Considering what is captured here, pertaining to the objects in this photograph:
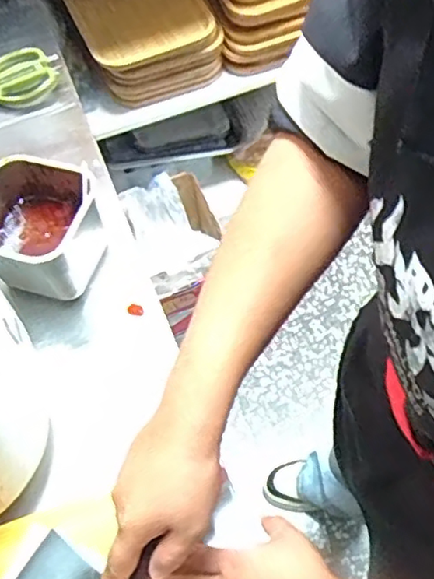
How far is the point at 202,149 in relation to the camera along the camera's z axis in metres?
1.519

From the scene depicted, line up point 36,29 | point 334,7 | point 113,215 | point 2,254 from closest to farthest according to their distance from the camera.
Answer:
point 334,7 → point 2,254 → point 36,29 → point 113,215

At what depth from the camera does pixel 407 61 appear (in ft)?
0.802

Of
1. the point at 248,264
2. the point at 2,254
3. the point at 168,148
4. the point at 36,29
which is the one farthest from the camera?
the point at 168,148

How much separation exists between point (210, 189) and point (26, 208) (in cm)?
97.6

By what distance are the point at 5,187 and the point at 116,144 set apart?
0.809 meters

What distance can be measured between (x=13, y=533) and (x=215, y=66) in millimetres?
1001

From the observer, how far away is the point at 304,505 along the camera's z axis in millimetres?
1237

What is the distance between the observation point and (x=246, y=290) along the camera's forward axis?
38.5 centimetres

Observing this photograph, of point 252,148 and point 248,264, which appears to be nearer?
point 248,264

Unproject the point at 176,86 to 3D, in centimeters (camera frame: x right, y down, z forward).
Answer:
(-8.0, -40.2, 123.3)

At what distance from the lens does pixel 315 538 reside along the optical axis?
1.210 meters

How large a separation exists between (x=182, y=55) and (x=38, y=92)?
0.429 meters

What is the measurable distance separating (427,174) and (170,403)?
223 millimetres

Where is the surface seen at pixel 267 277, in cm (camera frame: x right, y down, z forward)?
(3.2, -0.7, 38.3)

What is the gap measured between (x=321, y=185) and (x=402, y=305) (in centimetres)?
12.5

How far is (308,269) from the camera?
15.31 inches

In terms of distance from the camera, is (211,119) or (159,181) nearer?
(159,181)

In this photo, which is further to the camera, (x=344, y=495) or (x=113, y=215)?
(x=113, y=215)

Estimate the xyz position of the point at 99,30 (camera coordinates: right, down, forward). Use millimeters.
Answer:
(-215, -476, 1154)

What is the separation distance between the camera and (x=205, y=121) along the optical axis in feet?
4.985

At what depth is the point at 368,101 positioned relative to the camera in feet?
1.035

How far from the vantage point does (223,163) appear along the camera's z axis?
160.3cm
